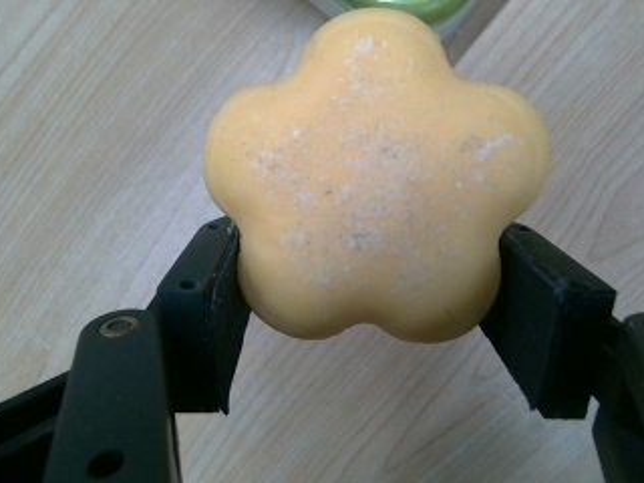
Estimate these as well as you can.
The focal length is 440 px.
What width must the gripper clear to close on the flower-shaped orange soap seen at [379, 155]? Roughly is fine. Reply in plain English. Answer: The true width of the flower-shaped orange soap seen at [379, 155] is 53 millimetres.
